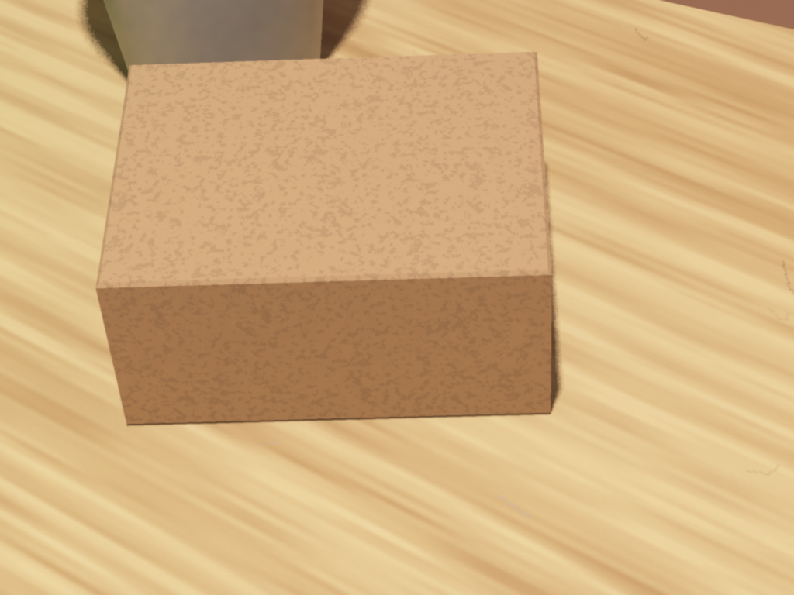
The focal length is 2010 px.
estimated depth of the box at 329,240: 43.1 centimeters
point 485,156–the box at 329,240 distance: 4.2 centimeters
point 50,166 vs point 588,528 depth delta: 8.9 centimeters
